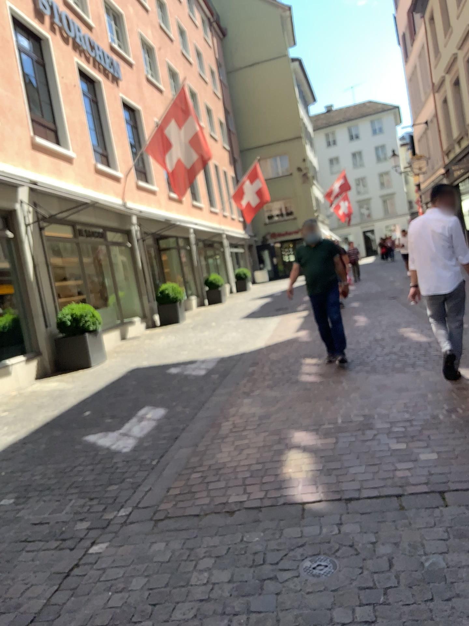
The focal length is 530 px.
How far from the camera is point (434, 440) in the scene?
10.9 feet

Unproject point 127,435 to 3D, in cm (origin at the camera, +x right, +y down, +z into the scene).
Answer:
(-95, 108, 463)

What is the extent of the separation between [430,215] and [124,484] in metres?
3.25

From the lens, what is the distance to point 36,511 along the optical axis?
3.35m

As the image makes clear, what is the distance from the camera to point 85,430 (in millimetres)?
4980

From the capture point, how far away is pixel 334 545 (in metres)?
2.35

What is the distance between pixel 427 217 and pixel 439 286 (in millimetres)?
600

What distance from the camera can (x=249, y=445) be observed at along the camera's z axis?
3.87 metres

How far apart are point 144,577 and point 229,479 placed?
3.32ft

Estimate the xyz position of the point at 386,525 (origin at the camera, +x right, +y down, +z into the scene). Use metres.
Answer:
(0.69, 0.99, 2.44)

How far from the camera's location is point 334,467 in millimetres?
3189

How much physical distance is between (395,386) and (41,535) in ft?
9.97

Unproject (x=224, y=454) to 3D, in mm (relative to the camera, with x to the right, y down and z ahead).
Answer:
(-76, 1020, 3762)

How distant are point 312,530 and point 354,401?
6.64 ft

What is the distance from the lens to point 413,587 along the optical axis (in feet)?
6.52

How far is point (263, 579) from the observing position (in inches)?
86.1

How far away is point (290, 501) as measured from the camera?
113 inches
